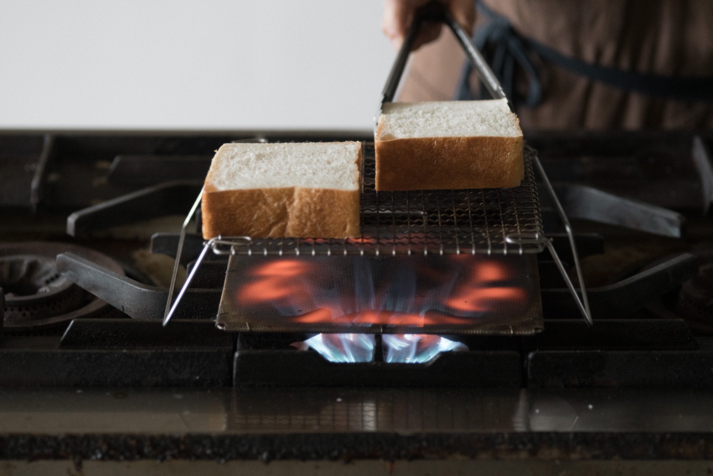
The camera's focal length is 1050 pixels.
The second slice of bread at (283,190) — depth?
29.4 in
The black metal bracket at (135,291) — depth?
31.5 in
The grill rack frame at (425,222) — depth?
29.5 in
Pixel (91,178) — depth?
41.2 in
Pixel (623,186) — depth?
40.4 in
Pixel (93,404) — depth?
28.3 in
